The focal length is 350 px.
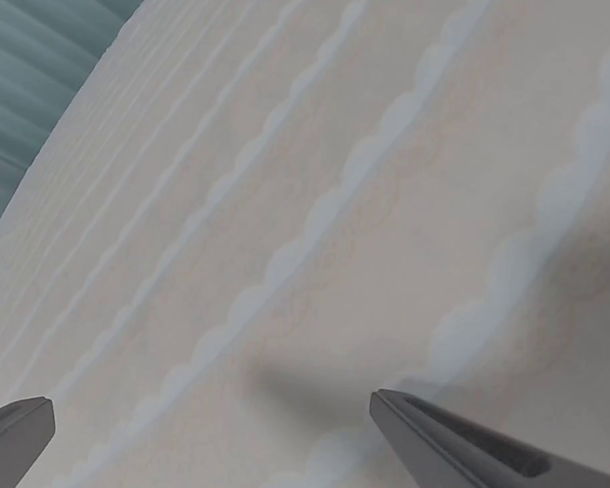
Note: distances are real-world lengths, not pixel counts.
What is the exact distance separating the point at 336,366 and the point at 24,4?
1560 mm

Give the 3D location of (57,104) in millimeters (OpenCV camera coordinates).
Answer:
(-999, -593, 1123)

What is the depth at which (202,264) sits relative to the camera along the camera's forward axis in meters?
0.19

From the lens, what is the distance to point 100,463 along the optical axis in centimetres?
16.7

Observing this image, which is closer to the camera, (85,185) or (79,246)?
(79,246)

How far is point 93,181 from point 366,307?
1.250ft

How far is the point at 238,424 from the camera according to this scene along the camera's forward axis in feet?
0.45

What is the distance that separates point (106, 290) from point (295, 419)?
19.3 centimetres

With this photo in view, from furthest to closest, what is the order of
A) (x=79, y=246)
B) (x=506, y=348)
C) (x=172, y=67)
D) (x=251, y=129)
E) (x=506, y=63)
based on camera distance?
1. (x=172, y=67)
2. (x=79, y=246)
3. (x=251, y=129)
4. (x=506, y=63)
5. (x=506, y=348)

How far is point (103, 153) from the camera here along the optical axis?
1.298 feet

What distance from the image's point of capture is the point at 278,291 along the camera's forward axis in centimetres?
15.5

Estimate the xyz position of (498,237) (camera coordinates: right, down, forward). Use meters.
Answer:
(0.065, -0.002, 0.114)

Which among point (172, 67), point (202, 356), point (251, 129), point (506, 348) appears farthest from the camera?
point (172, 67)

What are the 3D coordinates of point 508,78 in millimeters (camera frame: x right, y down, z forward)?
(87, -64, 130)

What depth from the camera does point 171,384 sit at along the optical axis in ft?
0.54

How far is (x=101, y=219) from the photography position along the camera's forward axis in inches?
11.91

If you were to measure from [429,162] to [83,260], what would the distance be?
0.31m

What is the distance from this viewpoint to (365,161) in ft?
0.51

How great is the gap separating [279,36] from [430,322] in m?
0.23

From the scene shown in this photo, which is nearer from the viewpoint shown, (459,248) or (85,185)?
(459,248)

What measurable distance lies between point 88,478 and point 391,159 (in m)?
0.25

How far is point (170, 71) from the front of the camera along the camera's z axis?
14.20 inches

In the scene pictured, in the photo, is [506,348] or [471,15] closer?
[506,348]
